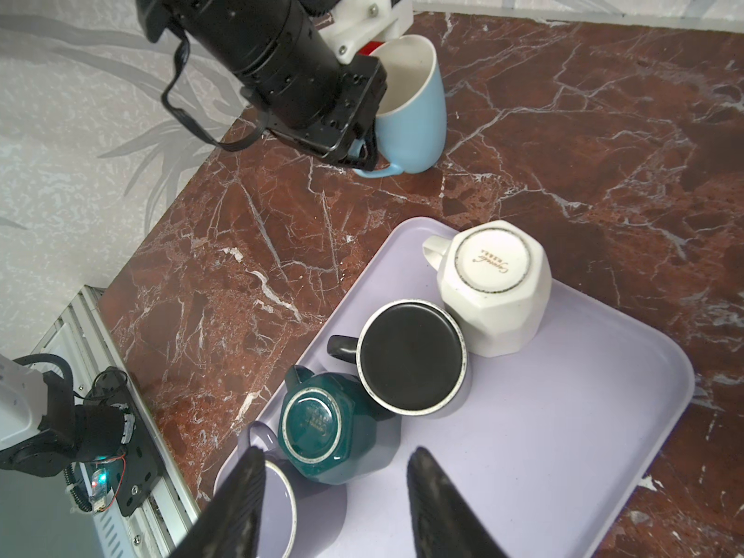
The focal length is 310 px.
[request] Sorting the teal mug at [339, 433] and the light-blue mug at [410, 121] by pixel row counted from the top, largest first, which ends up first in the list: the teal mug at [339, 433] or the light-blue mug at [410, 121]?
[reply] the teal mug
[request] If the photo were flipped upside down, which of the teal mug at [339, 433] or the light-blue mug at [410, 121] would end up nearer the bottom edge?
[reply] the light-blue mug
